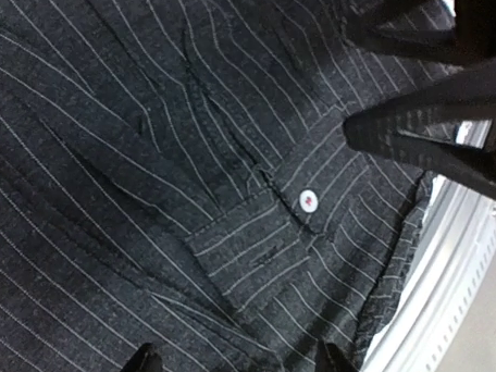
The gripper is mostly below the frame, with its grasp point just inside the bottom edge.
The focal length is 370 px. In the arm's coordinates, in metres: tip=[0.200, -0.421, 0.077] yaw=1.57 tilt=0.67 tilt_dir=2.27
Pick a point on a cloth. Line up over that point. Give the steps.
Cloth: at (126, 90)
Where the gripper would land: (157, 289)
Offset right in the image ≈ -0.011 m
Offset up in the image ≈ 0.084 m
Image right, in the arm's axes = (cos(yaw), sin(yaw)) = (cos(1.57), sin(1.57)) = (0.001, 1.000)
Image up, in the arm's axes = (-sin(yaw), cos(yaw)) = (-1.000, 0.001)
Move = offset right × image right + offset up × image up = -0.011 × (0.001, 1.000) + 0.084 × (-1.000, 0.001) = (-0.084, -0.011) m
New position = tip + move = (0.200, -0.421) + (-0.084, -0.011) = (0.116, -0.432) m
Distance to move = √((-0.084)² + (-0.011)²) = 0.085 m
Lined up already (within 0.02 m)? 0.085 ≥ 0.02, so no
